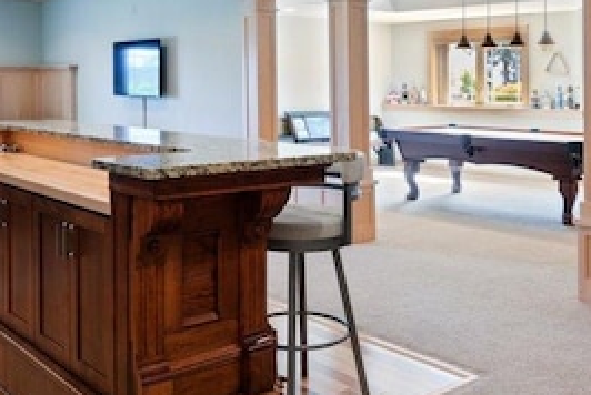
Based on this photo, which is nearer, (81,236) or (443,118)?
(81,236)

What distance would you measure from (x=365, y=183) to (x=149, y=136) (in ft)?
9.65

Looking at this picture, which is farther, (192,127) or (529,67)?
(529,67)

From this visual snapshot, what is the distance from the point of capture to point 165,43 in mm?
7585

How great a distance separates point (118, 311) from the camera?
2.29 m

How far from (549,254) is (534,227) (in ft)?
3.41

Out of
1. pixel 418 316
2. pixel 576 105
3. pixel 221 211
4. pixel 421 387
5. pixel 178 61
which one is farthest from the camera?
pixel 576 105

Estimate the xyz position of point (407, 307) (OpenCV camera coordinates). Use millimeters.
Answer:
(632, 602, 4318)

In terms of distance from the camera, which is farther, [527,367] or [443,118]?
[443,118]

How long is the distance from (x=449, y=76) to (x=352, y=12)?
217 inches

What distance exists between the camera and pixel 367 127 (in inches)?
233

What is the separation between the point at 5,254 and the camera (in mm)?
3130

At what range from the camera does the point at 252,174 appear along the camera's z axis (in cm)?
229

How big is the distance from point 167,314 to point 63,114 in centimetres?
787

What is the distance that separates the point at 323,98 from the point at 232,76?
4412mm

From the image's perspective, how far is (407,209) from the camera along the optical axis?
298 inches

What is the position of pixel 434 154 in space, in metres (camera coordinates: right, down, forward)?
(1.42, -0.45, 7.65)

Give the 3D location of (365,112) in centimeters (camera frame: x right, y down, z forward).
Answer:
(55, -68, 585)

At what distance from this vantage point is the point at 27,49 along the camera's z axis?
9912 millimetres

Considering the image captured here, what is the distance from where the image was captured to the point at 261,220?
242cm

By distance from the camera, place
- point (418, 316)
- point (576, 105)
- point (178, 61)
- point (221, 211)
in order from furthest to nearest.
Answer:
point (576, 105) → point (178, 61) → point (418, 316) → point (221, 211)

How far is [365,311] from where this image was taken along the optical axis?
4227 mm

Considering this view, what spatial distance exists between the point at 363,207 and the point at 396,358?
2511mm
